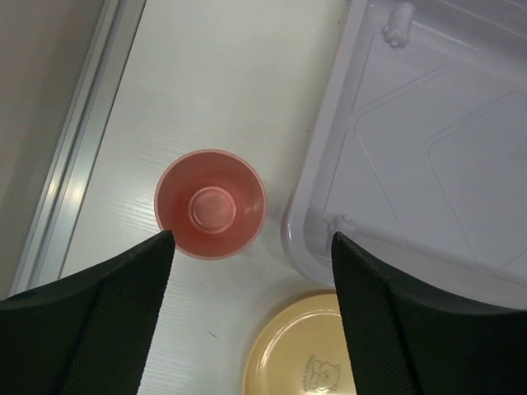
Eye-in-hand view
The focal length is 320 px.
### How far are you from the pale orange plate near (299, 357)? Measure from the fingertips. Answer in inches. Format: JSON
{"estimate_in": 11.3}

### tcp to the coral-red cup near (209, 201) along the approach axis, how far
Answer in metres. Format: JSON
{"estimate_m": 0.155}

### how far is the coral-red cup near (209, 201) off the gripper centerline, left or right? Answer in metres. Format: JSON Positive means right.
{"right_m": -0.058}

